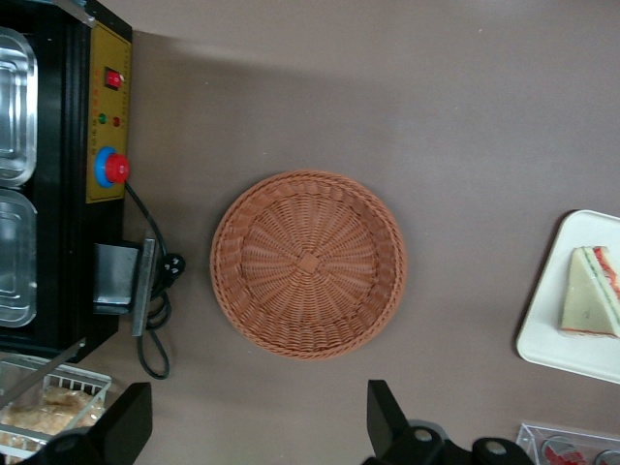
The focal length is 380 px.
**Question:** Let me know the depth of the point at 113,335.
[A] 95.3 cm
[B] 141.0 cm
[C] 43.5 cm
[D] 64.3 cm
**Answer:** D

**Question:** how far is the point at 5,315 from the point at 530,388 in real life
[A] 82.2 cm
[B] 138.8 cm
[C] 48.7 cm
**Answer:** A

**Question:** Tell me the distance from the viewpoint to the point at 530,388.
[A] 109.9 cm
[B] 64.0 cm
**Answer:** B

